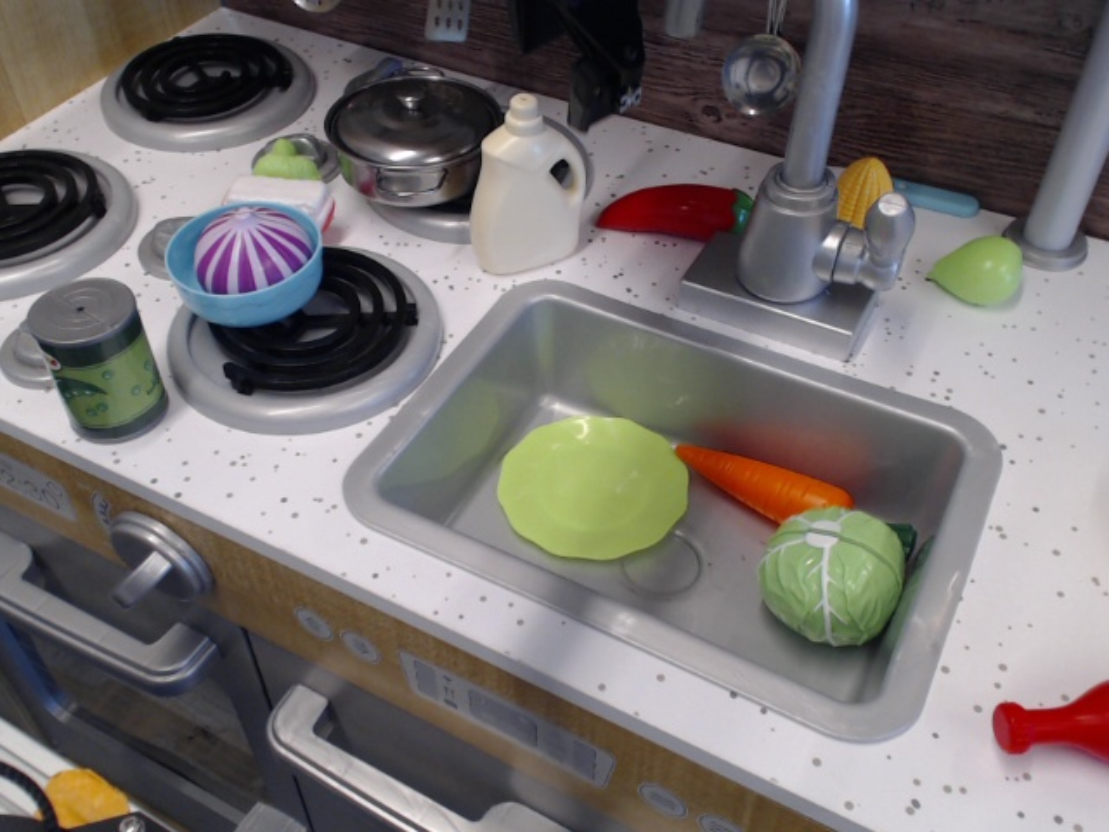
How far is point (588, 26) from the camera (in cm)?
43.6
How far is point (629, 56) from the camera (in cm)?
43.2
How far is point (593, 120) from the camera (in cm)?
49.2
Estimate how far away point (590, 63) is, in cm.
44.8
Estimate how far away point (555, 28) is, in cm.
50.8
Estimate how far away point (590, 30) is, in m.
0.436
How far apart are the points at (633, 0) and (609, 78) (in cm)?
3.3
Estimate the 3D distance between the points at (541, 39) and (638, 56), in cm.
9.4
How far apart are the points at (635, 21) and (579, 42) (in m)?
0.032
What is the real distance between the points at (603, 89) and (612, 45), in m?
0.024
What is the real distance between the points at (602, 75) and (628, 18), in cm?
2.5
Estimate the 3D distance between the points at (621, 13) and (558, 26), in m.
0.076
